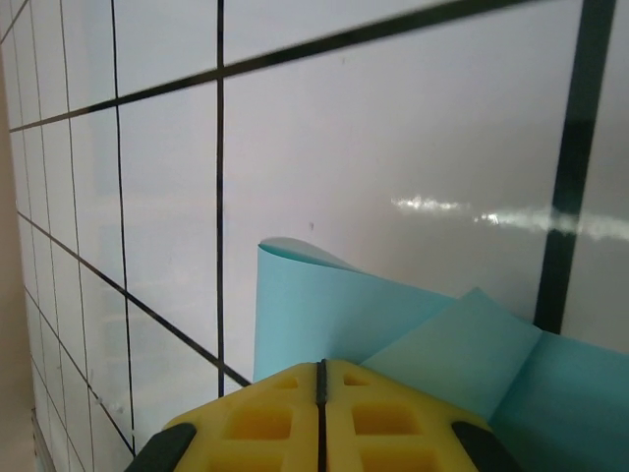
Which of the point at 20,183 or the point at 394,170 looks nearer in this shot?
the point at 394,170

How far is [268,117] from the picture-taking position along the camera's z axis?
0.349ft

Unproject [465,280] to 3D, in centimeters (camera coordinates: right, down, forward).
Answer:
(2.8, 0.7, 7.0)

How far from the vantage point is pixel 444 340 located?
2.73 inches

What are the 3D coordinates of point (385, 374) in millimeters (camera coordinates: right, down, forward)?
(15, 28, 80)

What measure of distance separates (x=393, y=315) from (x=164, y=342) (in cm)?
13.4

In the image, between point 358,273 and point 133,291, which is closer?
point 358,273

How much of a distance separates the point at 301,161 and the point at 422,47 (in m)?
0.039

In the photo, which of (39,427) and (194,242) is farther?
(39,427)

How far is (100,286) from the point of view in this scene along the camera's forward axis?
0.246 meters

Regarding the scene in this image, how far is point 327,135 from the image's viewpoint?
3.59 inches

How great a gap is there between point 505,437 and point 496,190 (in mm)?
42

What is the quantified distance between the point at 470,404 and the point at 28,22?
43.4 centimetres

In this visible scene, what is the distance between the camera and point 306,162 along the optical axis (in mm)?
98

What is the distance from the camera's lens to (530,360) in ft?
0.203

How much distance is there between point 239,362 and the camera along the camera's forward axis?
5.16 inches

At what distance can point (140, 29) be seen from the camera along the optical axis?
163 millimetres

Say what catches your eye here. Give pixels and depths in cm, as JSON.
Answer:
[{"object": "paper", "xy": [393, 325], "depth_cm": 7.9}]
